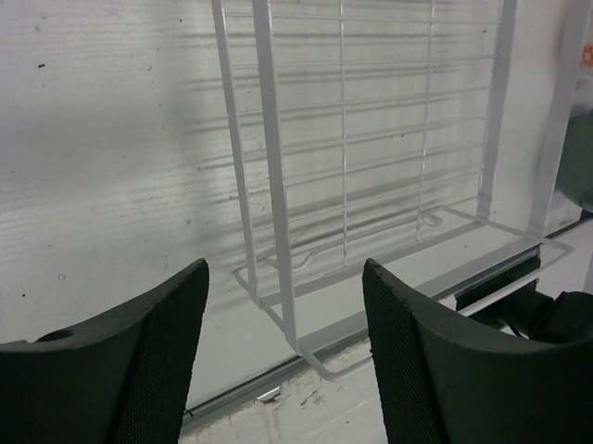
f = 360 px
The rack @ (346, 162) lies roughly twenty centimetres from the fingertips.
